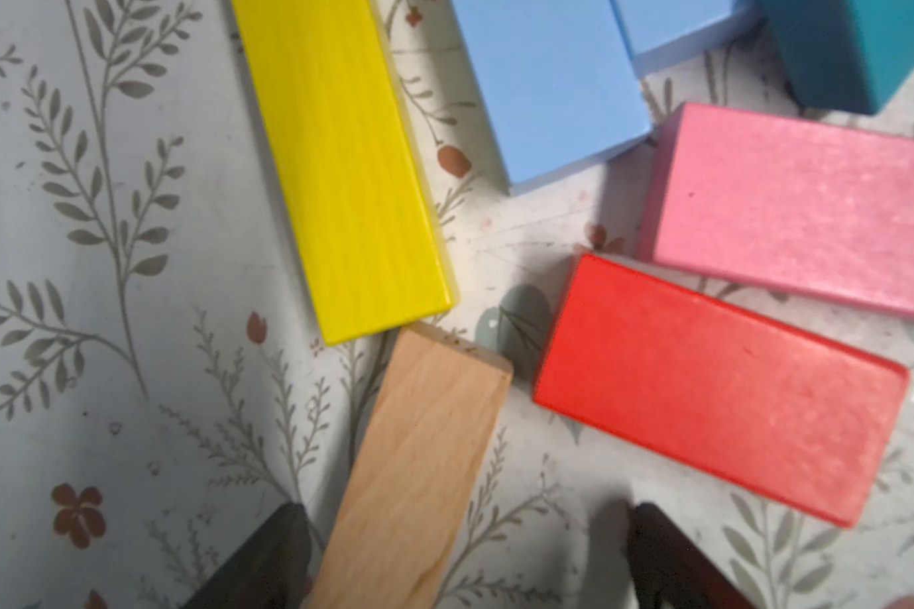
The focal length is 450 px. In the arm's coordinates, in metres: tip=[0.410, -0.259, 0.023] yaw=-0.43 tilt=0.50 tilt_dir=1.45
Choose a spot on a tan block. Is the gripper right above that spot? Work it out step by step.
Tan block: at (410, 491)
Spot straight below the gripper: (467, 520)
Offset right in the image ≈ -0.010 m
Offset up in the image ≈ 0.008 m
Image right, in the arm's axes = (cos(yaw), sin(yaw)) = (cos(-0.43), sin(-0.43)) = (0.909, -0.417)
Image up, in the arm's axes = (-sin(yaw), cos(yaw)) = (0.417, 0.909)
Move = offset right · image right + offset up · image up = -0.010 · (0.909, -0.417) + 0.008 · (0.417, 0.909) = (-0.006, 0.011) m
Goal = tip + move = (0.410, -0.259) + (-0.006, 0.011) = (0.404, -0.248) m
Distance to move = √((-0.006)² + 0.011²) = 0.013 m
Lined up (within 0.02 m)? 0.013 < 0.02, so yes
